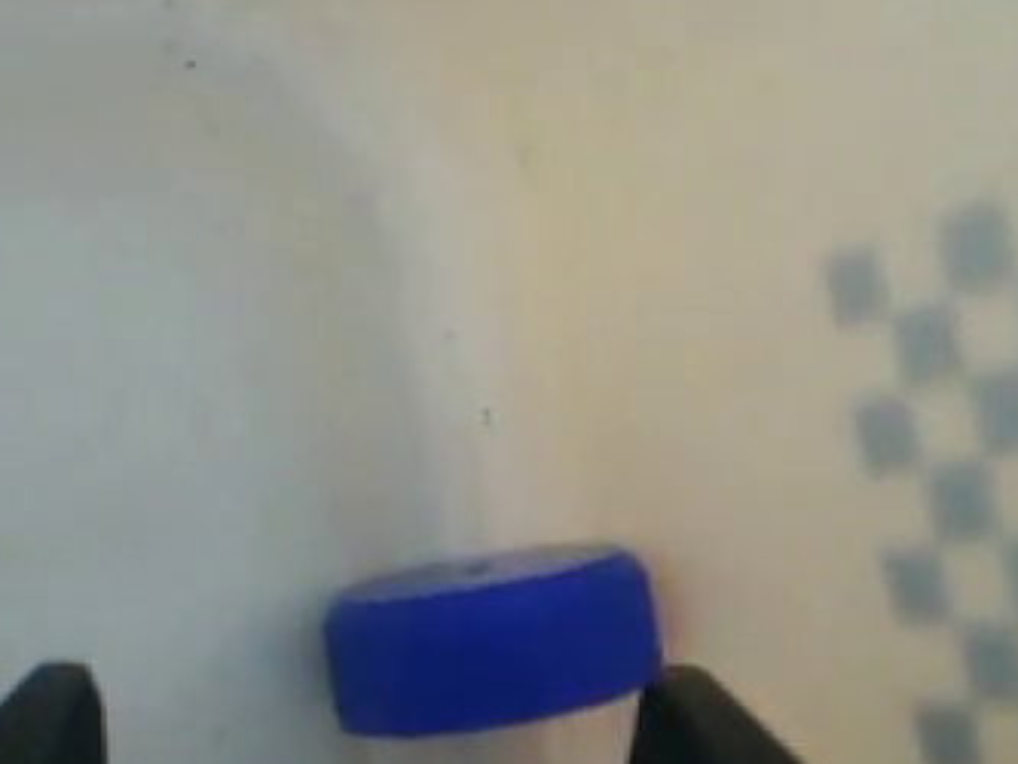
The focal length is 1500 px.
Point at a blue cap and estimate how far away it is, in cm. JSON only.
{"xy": [530, 634], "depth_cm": 14.2}
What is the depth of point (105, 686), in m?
0.152
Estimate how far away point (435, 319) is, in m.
0.170
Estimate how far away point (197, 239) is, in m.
0.163
